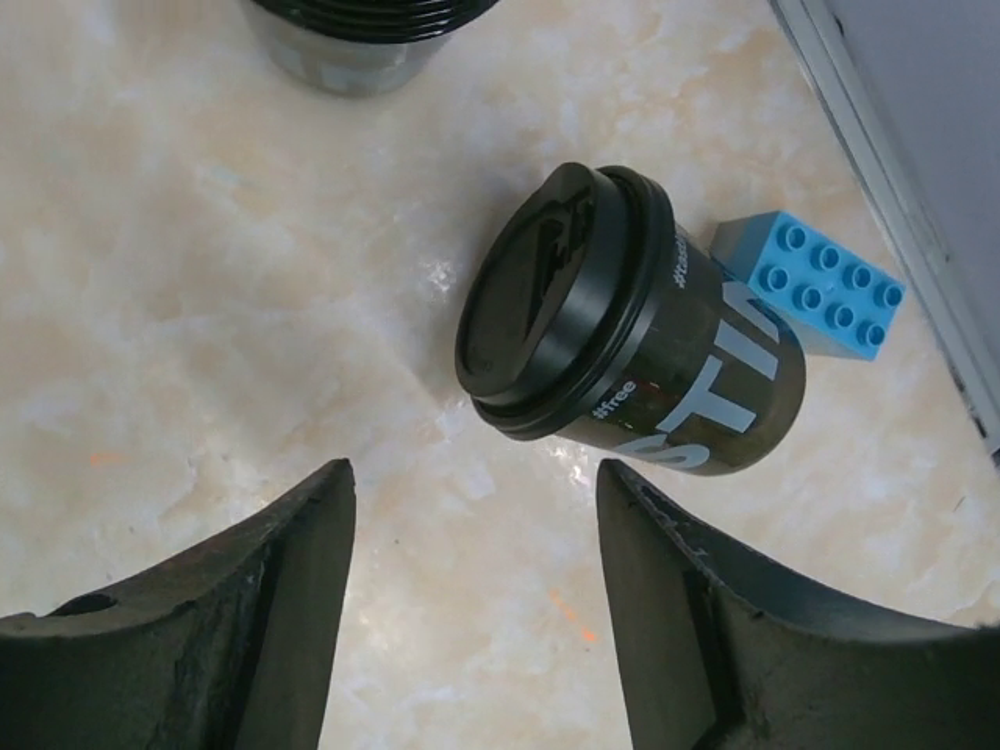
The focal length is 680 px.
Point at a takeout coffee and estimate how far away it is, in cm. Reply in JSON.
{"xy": [628, 321], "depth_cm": 17.8}
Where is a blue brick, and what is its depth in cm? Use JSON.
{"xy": [816, 282], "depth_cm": 24.8}
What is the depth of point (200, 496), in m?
0.239
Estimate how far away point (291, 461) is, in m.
0.245
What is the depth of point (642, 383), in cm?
18.8
